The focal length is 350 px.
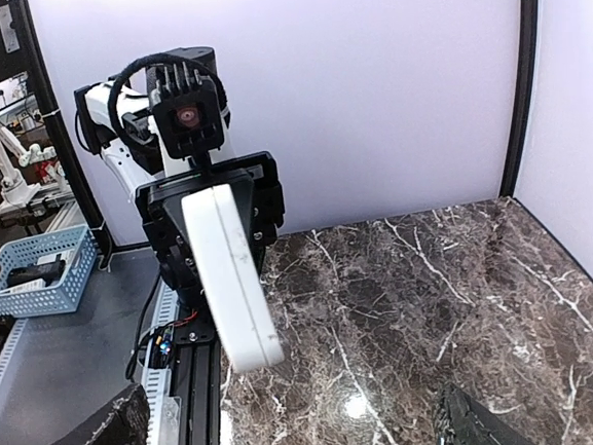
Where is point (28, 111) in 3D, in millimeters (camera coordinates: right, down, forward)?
(-681, -287, 686)

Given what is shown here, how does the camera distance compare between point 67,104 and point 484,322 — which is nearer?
point 484,322

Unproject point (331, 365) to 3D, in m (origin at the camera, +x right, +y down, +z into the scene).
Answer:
(0.052, 0.209, 0.485)

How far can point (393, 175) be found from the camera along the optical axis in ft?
2.494

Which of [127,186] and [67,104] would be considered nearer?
[127,186]

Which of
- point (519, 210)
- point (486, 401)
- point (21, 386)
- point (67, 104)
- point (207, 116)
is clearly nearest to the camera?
point (207, 116)

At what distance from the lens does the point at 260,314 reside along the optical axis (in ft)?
0.318

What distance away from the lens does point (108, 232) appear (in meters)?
0.744

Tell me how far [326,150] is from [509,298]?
45.2 centimetres

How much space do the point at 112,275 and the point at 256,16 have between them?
600mm

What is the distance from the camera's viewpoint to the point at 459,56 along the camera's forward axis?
630mm

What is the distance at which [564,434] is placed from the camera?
32.0 cm

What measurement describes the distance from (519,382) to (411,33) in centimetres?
63.4

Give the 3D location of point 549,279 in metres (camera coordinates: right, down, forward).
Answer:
(0.483, 0.105, 0.548)

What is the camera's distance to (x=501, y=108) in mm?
709

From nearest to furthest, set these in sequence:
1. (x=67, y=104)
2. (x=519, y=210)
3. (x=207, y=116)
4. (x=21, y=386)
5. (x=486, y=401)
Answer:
(x=207, y=116) → (x=486, y=401) → (x=21, y=386) → (x=67, y=104) → (x=519, y=210)

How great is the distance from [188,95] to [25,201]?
1.251m

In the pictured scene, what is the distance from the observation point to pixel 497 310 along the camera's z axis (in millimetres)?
515

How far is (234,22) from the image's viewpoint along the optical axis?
21.25 inches

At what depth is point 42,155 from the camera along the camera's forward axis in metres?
0.967

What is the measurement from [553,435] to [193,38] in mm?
833

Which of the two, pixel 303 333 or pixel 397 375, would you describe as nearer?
pixel 397 375

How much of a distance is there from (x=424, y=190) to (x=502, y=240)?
22.2 centimetres
